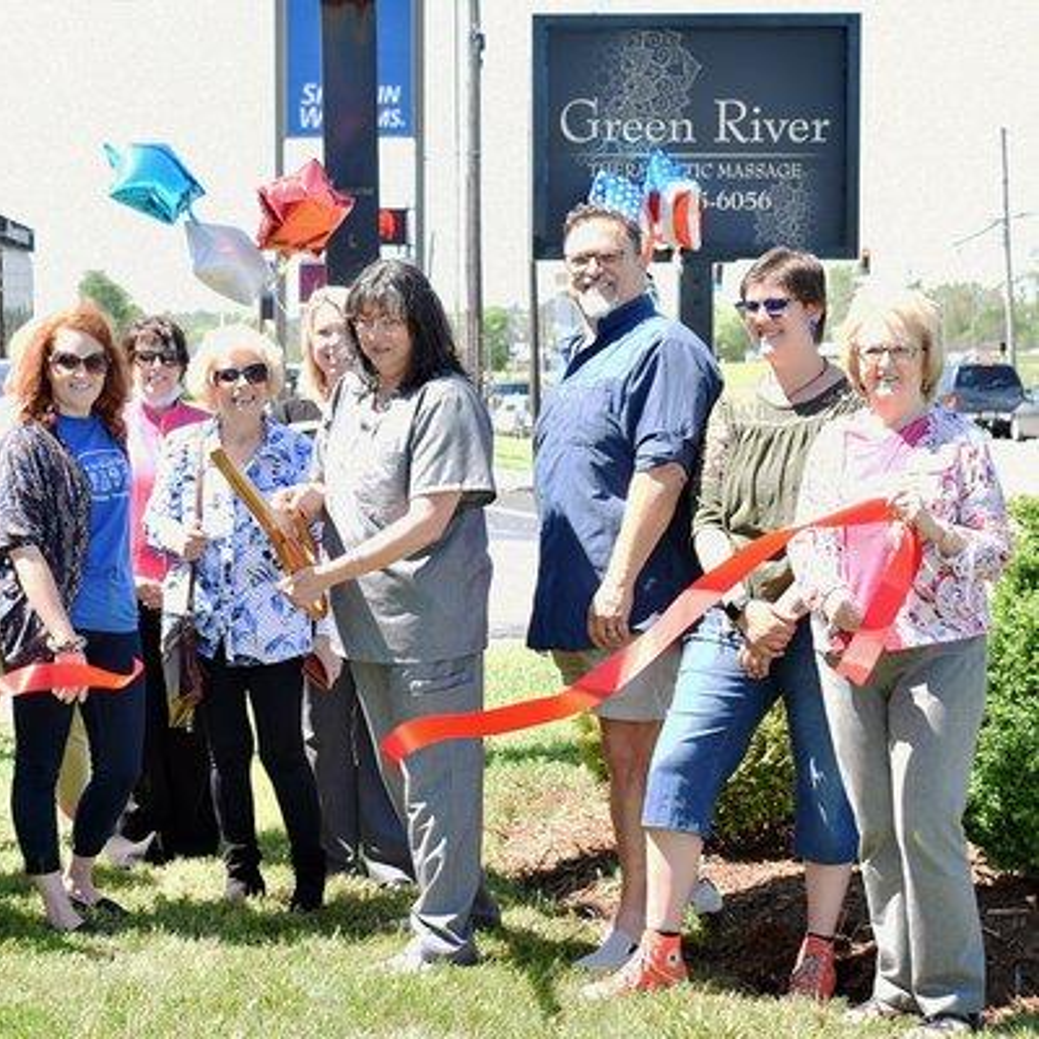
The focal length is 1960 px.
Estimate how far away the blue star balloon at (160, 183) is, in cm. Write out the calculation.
Endpoints: (102, 148), (204, 194)
Physical size ≈ 39.9 cm
Size in the image = √((204 − 102)² + (194 − 148)²) = 112 px
Distance from the camera = focal length × physical size ÷ size in the image = 1960 × 39.9 ÷ 112 = 698.2 cm
